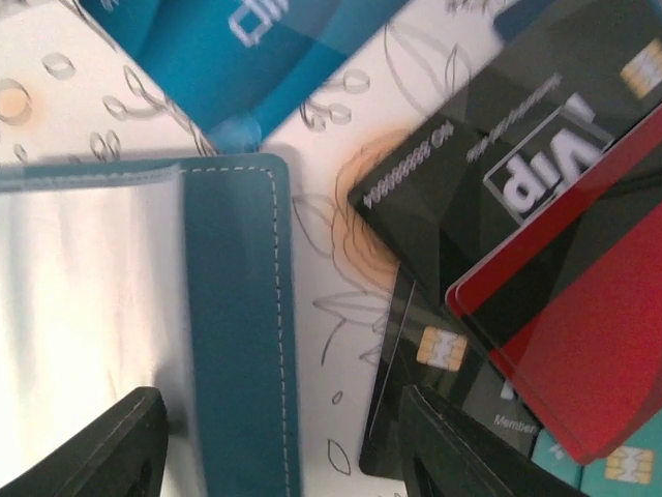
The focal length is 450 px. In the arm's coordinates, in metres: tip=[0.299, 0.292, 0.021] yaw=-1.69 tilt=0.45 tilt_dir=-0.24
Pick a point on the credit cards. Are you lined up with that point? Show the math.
Credit cards: at (521, 167)
Where the gripper would land: (286, 398)
Error right in the picture ≈ 0.056 m
Error up in the picture ≈ 0.054 m
Picture right, in the arm's axes = (cos(yaw), sin(yaw)) = (cos(-1.69), sin(-1.69)) = (-0.119, -0.993)
Picture up, in the arm's axes = (-sin(yaw), cos(yaw)) = (0.993, -0.119)
Move = error right × picture right + error up × picture up = 0.056 × (-0.119, -0.993) + 0.054 × (0.993, -0.119) = (0.047, -0.062) m
New position = tip + move = (0.299, 0.292) + (0.047, -0.062) = (0.346, 0.230) m
Length of the move = √(0.047² + (-0.062)²) = 0.078 m
Lined up (within 0.02 m)? 0.078 ≥ 0.02, so no
